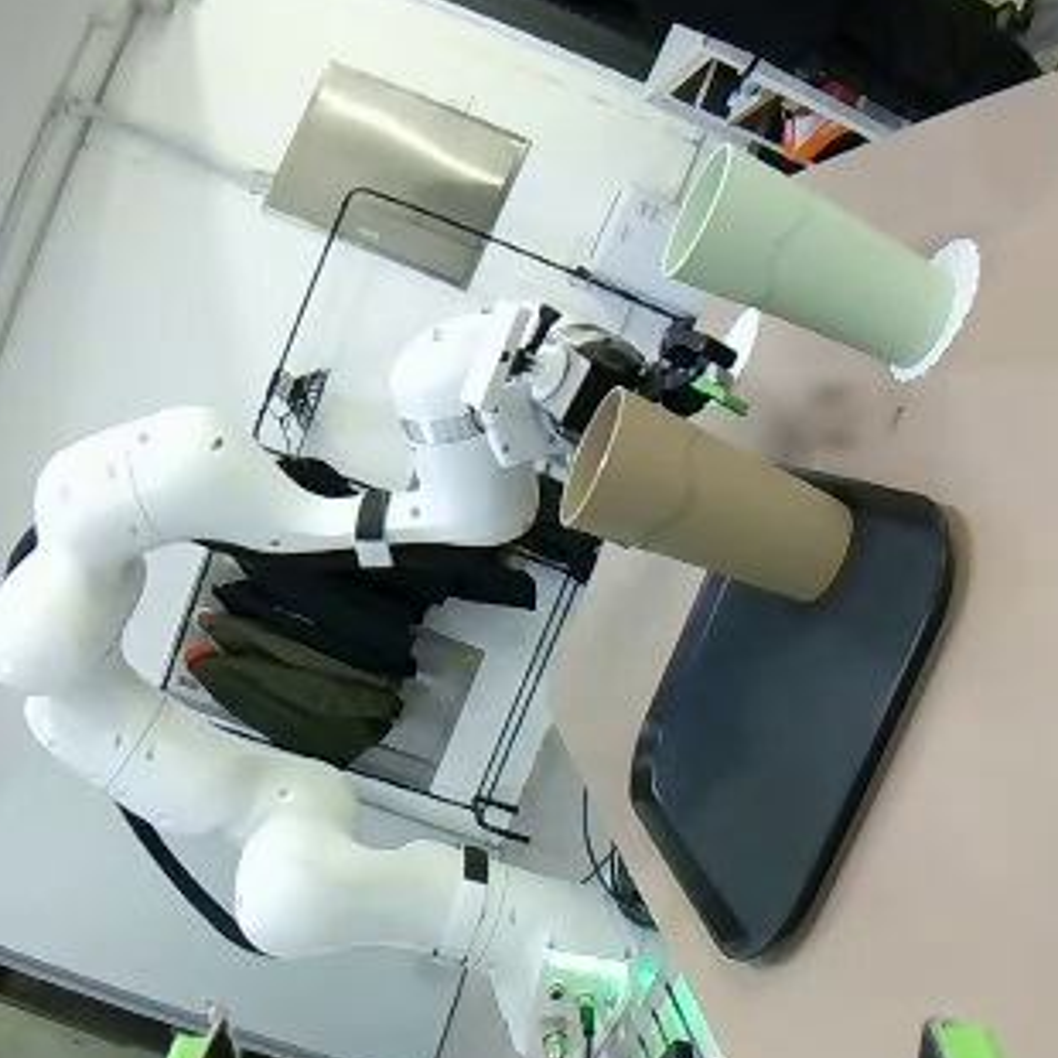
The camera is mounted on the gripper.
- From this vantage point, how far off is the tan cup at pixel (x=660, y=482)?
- 655 mm
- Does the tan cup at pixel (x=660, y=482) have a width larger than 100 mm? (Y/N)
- N
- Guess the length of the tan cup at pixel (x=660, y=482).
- 163 mm
